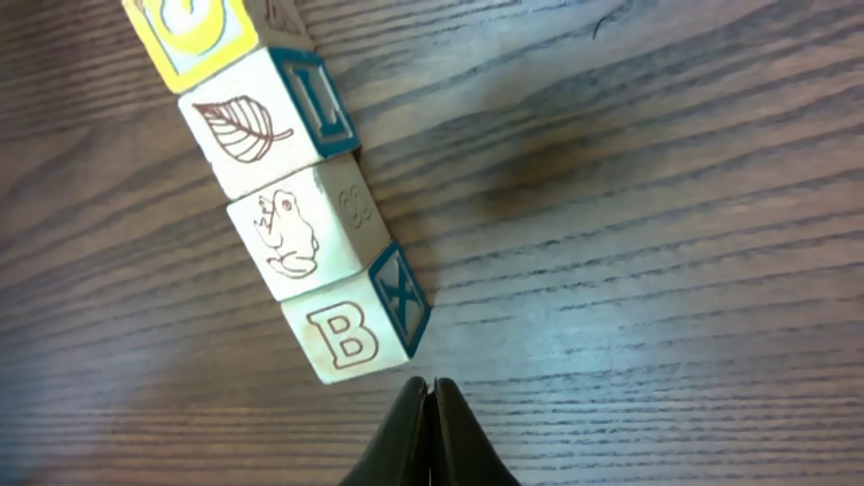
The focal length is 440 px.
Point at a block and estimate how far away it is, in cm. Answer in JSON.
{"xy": [265, 115], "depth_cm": 10.7}
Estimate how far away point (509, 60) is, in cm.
12.1
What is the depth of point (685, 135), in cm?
11.8
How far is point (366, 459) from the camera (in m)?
0.061
